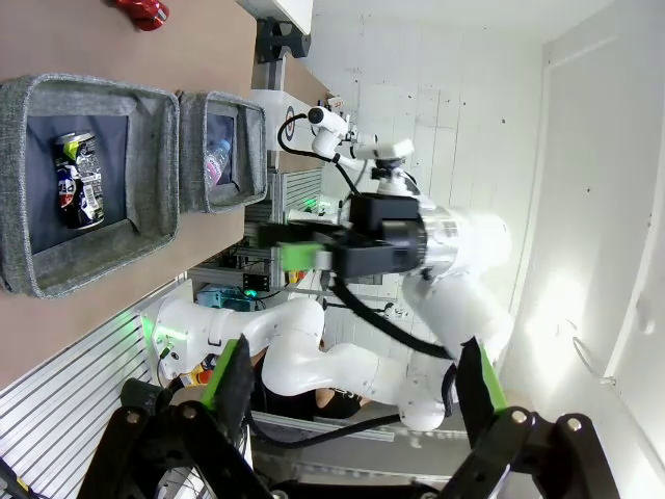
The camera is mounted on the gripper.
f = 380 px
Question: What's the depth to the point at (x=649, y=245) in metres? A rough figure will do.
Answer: 1.5 m

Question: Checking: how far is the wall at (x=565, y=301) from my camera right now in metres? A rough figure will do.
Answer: 2.4 m

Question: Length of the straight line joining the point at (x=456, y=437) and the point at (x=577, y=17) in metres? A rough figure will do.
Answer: 3.8 m

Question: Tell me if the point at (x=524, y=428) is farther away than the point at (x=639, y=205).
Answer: No

